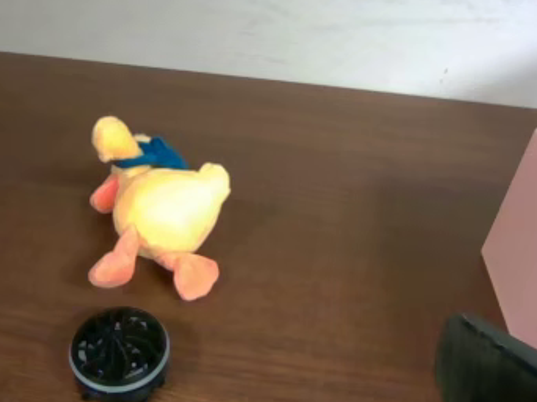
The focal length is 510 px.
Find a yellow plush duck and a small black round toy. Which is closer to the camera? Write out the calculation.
Yellow plush duck: pixel (160, 198), depth ≈ 32.3 cm
Small black round toy: pixel (120, 350), depth ≈ 25.9 cm
Compare the depths: 25.9 < 32.3
Answer: small black round toy
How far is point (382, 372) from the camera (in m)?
0.28
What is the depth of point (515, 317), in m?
0.30
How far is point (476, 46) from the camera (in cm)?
54.9
